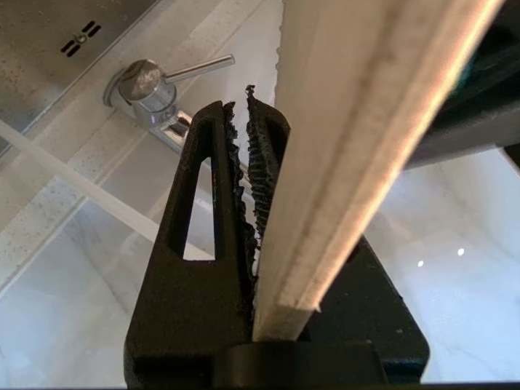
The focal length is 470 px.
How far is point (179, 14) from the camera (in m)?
0.55
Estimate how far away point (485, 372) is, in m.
0.47
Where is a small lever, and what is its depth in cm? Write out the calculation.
Position in the image: (220, 62)
Endpoints: (166, 79), (234, 58)
Size in pixels = √((234 − 166)² + (79 − 58)²) = 71 px
True size ≈ 6.7 cm
Depth = focal length × true size / size in pixels = 470 × 6.7 / 71 = 44.4 cm
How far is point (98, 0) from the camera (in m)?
0.51
